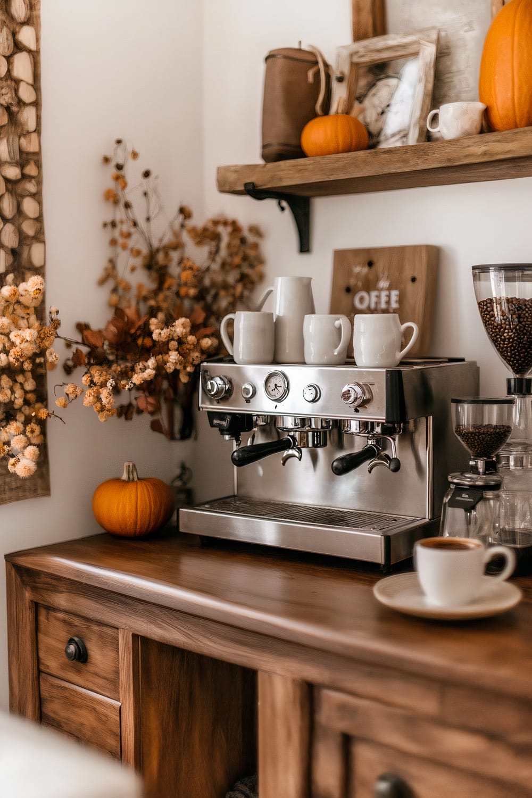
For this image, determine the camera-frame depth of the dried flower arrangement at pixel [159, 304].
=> 1.85 meters.
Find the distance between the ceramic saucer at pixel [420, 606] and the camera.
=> 1.34 meters.
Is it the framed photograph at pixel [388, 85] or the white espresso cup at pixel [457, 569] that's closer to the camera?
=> The white espresso cup.
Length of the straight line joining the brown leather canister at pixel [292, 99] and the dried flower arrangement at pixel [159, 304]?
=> 0.36 meters.
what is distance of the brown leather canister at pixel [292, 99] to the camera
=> 1.75 meters.
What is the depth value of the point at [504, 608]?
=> 1.32 meters.
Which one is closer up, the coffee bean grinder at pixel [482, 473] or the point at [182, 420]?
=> The coffee bean grinder at pixel [482, 473].
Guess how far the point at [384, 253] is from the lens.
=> 1.77 meters.
